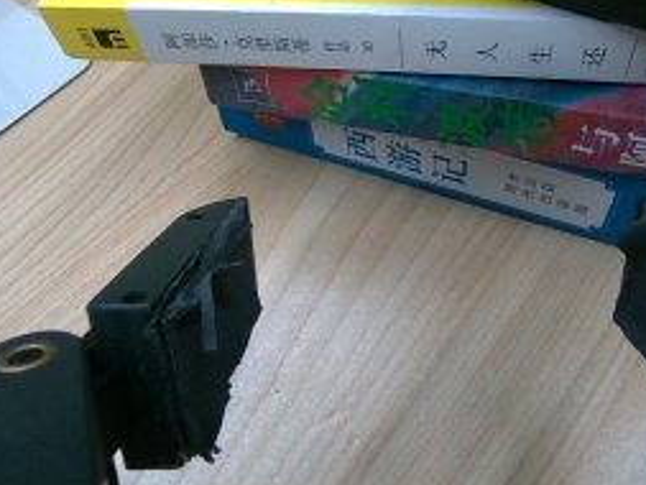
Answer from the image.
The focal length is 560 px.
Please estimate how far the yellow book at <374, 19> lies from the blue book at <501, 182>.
5.6 centimetres

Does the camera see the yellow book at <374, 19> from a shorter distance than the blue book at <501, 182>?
yes

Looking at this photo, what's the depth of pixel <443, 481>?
12.2 centimetres

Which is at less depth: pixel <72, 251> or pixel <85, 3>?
pixel <85, 3>

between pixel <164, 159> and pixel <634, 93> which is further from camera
pixel <164, 159>

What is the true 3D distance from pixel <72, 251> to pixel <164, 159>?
4.0 centimetres

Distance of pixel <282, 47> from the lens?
12.1 centimetres

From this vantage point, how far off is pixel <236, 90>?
14.2 centimetres

